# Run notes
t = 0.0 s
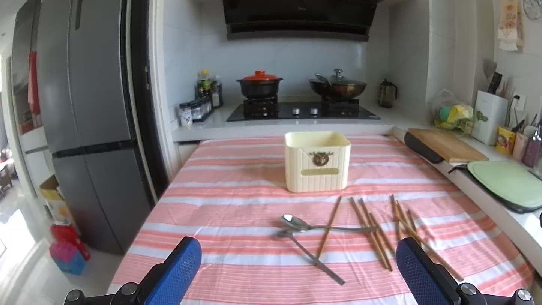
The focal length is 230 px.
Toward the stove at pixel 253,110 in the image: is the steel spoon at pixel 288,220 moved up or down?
up
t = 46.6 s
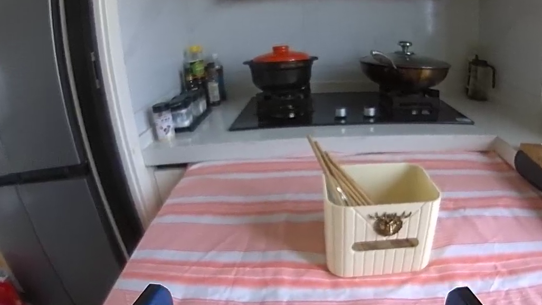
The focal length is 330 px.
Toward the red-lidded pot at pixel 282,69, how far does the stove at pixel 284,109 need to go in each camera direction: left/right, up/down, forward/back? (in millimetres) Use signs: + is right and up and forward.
(-6, 119, -57)
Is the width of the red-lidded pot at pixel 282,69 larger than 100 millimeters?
yep
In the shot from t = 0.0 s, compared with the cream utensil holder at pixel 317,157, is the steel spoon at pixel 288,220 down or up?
down
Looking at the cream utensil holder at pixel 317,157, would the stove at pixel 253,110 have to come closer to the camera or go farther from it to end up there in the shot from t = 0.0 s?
closer
